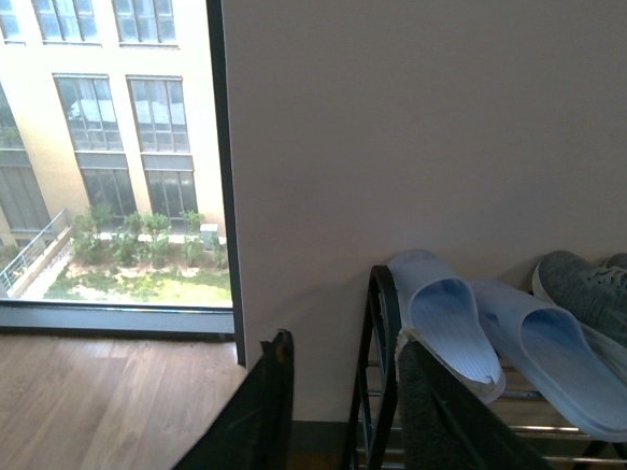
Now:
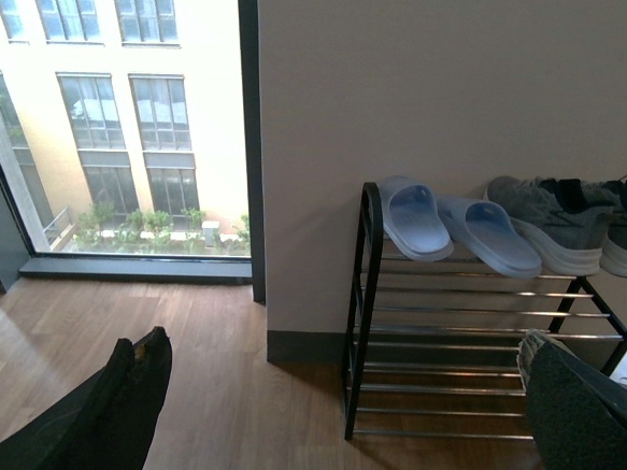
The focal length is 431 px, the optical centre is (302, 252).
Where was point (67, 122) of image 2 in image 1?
[64, 123]
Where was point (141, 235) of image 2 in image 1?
[139, 237]
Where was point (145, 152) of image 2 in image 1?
[143, 154]
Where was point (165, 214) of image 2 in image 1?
[163, 217]
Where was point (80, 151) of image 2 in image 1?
[77, 152]
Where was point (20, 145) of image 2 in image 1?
[17, 147]
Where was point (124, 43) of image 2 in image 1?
[121, 44]
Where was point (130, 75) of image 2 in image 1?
[128, 76]
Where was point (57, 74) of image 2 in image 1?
[54, 75]
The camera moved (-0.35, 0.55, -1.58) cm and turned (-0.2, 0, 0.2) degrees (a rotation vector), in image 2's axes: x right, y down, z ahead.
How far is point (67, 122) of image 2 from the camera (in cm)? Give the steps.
In image 1: (64, 123)
Lens distortion: small
With the camera's turn undone = (64, 123) rotated by (0.2, 0, -0.2) degrees = (63, 122)
Shift in x = 63 - 67 = -4 px, too small to triangulate
Depth ≈ 122.9 cm
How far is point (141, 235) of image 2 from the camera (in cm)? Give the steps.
In image 1: (139, 237)
Lens distortion: small
With the camera's turn undone = (139, 237) rotated by (0.2, 0, -0.2) degrees = (139, 236)
Shift in x = 139 - 141 = -2 px, too small to triangulate
Depth ≈ 144.6 cm
